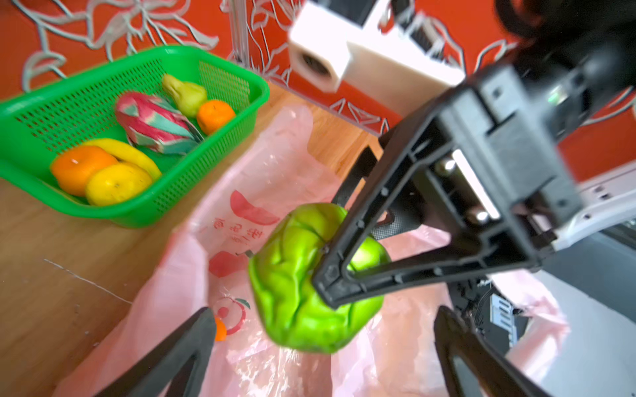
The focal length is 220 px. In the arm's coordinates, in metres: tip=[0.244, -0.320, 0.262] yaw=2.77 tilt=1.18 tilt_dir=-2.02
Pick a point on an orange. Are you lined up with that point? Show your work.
Orange: at (80, 161)
Going straight down, the gripper lands at: (318, 321)
Offset right in the image ≈ -0.322 m
Offset up in the image ≈ 0.218 m
Image right, in the arm's axes = (cos(yaw), sin(yaw)) = (cos(2.77), sin(2.77)) = (-0.932, 0.363)
Image up, in the arm's axes = (-sin(yaw), cos(yaw)) = (-0.363, -0.932)
Move = offset right × image right + offset up × image up = -0.322 × (-0.932, 0.363) + 0.218 × (-0.363, -0.932) = (0.221, -0.320) m
Target = tip + move = (0.244, -0.320) + (0.221, -0.320) = (0.465, -0.640) m
Length of the move = √(0.221² + (-0.320)²) = 0.389 m
Lined up (within 0.02 m)? 0.389 ≥ 0.02, so no
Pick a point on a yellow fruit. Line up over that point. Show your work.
Yellow fruit: at (122, 179)
Going straight down, the gripper lands at: (318, 321)
Offset right in the image ≈ -0.246 m
Offset up in the image ≈ 0.187 m
Image right, in the arm's axes = (cos(yaw), sin(yaw)) = (cos(2.77), sin(2.77)) = (-0.932, 0.363)
Image up, in the arm's axes = (-sin(yaw), cos(yaw)) = (-0.363, -0.932)
Move = offset right × image right + offset up × image up = -0.246 × (-0.932, 0.363) + 0.187 × (-0.363, -0.932) = (0.161, -0.264) m
Target = tip + move = (0.244, -0.320) + (0.161, -0.264) = (0.405, -0.584) m
Length of the move = √(0.161² + (-0.264)²) = 0.309 m
Lined up to begin with (within 0.02 m)? 0.309 ≥ 0.02, so no
